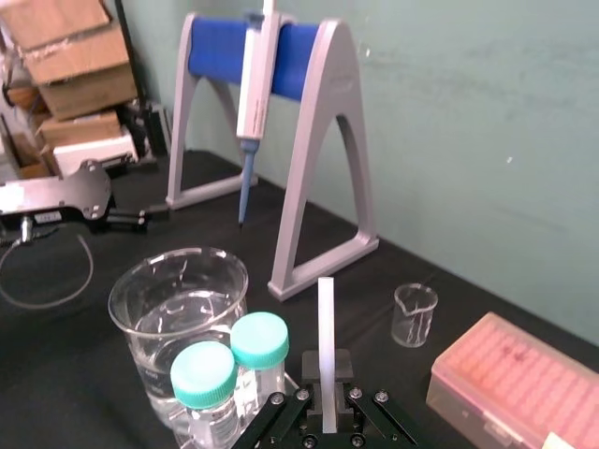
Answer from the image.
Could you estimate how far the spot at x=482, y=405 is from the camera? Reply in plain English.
Maybe 25.5 centimetres.

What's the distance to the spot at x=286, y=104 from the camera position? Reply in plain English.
The camera is 97.0 centimetres from the spot at x=286, y=104.

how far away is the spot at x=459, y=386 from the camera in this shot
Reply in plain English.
The spot at x=459, y=386 sits about 26.7 centimetres away.

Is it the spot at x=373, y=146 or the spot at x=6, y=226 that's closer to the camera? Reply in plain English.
I'd say the spot at x=6, y=226.

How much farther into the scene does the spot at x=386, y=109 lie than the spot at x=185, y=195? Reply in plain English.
About 14.3 centimetres further away.

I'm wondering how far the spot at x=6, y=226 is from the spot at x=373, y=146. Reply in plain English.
~66.1 centimetres

